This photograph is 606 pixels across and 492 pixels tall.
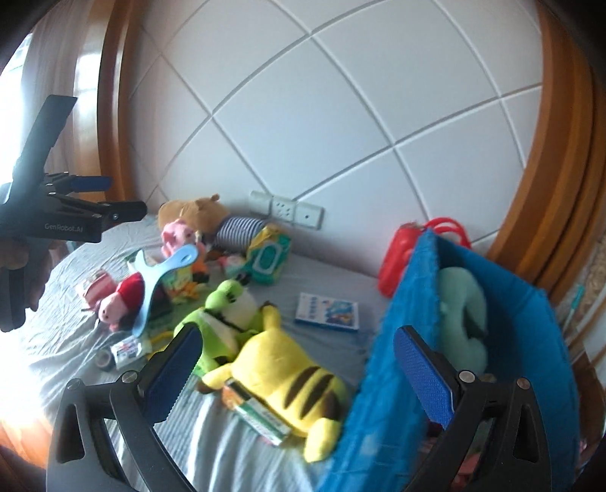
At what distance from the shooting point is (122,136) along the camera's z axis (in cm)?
75.1

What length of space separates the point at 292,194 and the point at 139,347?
0.645 metres

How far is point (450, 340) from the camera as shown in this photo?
1.034ft

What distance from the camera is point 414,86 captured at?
0.457 metres

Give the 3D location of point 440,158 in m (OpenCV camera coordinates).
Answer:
(0.419, -0.288, 0.540)

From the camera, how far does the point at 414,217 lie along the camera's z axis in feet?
2.173

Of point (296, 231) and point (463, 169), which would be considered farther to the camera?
point (296, 231)

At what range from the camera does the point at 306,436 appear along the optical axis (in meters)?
0.316

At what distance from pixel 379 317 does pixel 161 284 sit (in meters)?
0.593

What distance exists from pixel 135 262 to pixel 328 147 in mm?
671

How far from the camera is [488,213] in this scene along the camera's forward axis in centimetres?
55.2

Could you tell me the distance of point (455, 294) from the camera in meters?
0.354

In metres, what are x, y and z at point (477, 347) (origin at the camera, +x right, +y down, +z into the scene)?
(0.351, 0.175, 0.326)

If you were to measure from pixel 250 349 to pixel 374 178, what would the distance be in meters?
0.574

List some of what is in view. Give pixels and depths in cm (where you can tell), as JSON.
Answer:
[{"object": "yellow plush", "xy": [288, 375], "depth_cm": 35.6}, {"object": "bin", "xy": [398, 360]}]

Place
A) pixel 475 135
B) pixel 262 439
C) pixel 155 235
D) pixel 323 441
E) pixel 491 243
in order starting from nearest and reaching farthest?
pixel 323 441 → pixel 262 439 → pixel 475 135 → pixel 491 243 → pixel 155 235

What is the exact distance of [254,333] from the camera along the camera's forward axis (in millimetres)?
460

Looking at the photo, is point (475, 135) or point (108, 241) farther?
point (108, 241)
